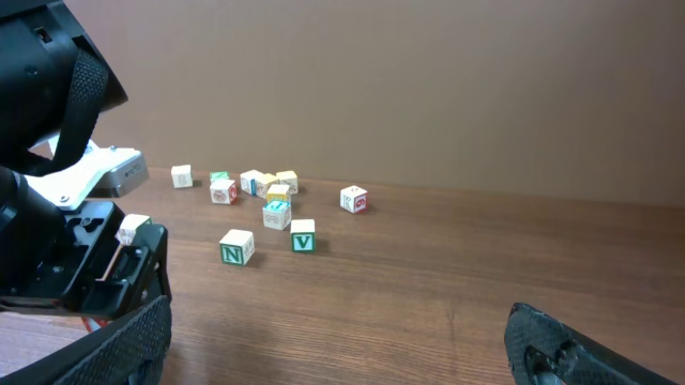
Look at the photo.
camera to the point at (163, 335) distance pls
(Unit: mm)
91 millimeters
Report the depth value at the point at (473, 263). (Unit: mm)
425 millimeters
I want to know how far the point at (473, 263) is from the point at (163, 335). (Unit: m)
0.398 meters
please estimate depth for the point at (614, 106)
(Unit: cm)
52.4 centimeters
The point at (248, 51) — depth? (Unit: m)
0.575 meters
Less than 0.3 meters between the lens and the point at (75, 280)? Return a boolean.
true
